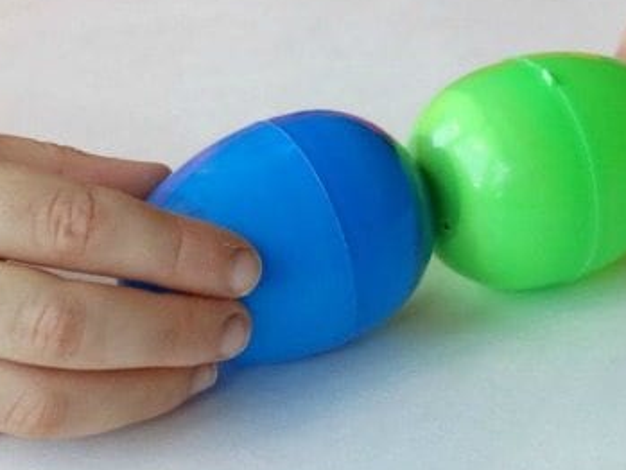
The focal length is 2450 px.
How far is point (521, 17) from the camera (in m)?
0.498
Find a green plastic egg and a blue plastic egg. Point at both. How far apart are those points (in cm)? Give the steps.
Green plastic egg: pixel (544, 165), depth ≈ 41.3 cm
Blue plastic egg: pixel (311, 226), depth ≈ 40.3 cm
Gap in the image plane ≈ 4.0 cm
Depth gap = 41.3 - 40.3 = 1.0 cm
Total distance = √(gap in the image plane² + depth gap²) = √(4.0² + 1.0²) = 4.1 cm
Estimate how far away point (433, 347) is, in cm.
42.0
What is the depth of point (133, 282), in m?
0.402
